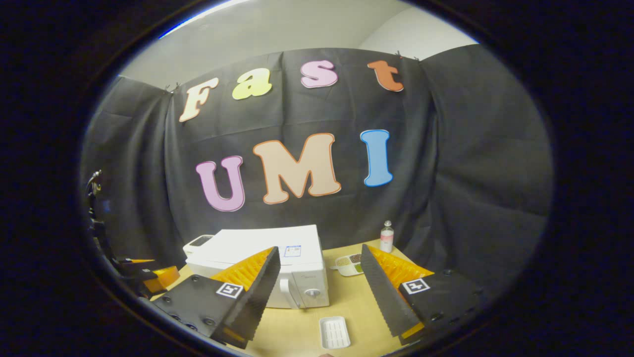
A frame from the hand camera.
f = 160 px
From the lens, point 297,188 is about 70.4 cm away.
Point 338,252 and point 325,102 sit about 82.4 cm from each other.
Seen from the camera, point 368,68 lies at a depth of 65.4 cm.
Relative to the camera, point 301,108 sits at a depth of 66.1 cm.
